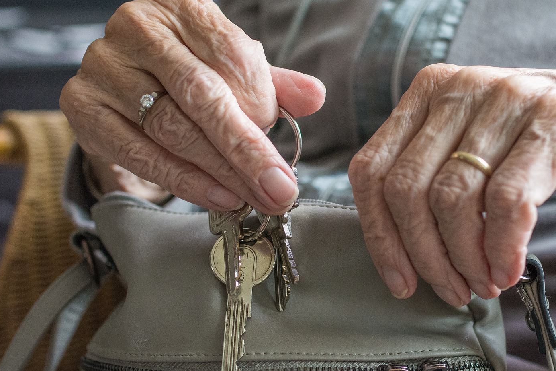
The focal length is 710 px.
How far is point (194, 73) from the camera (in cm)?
26.5
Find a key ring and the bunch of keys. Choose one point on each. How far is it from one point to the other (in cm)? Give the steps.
Key ring: pixel (291, 165), depth ≈ 27.2 cm
Bunch of keys: pixel (250, 265), depth ≈ 27.5 cm
Difference in the image plane ≈ 4.2 cm
Depth difference = 27.5 - 27.2 = 0.3 cm
Straight-line distance = sqrt(difference in the image plane^2 + depth difference^2) = sqrt(4.2^2 + 0.3^2) = 4.2 cm
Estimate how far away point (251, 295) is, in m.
0.273
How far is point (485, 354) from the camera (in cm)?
26.9
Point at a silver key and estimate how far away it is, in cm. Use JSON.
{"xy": [234, 287], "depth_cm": 27.0}
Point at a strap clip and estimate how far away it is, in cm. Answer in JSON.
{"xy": [537, 304], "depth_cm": 26.0}
